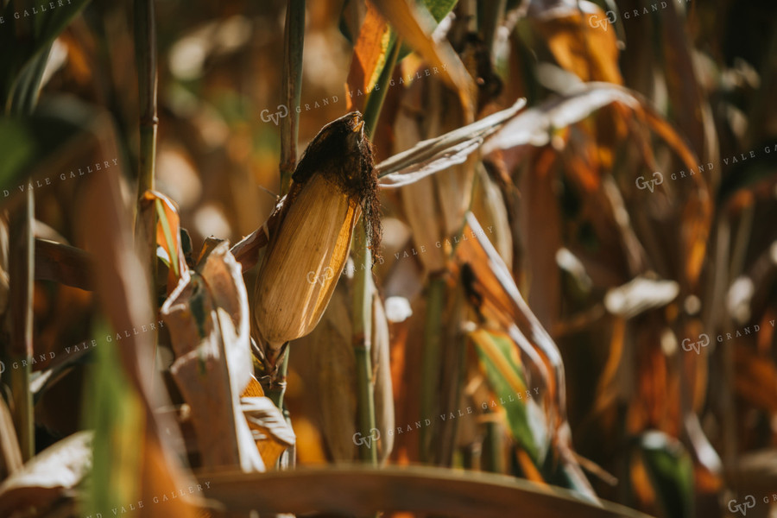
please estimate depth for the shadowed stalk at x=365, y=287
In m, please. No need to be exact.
1.04
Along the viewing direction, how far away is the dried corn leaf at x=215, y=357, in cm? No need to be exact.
82
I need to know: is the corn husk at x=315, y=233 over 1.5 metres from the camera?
no
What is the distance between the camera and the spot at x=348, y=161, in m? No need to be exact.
0.91
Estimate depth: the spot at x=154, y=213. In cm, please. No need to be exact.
93
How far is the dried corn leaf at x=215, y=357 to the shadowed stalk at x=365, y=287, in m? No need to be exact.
0.25
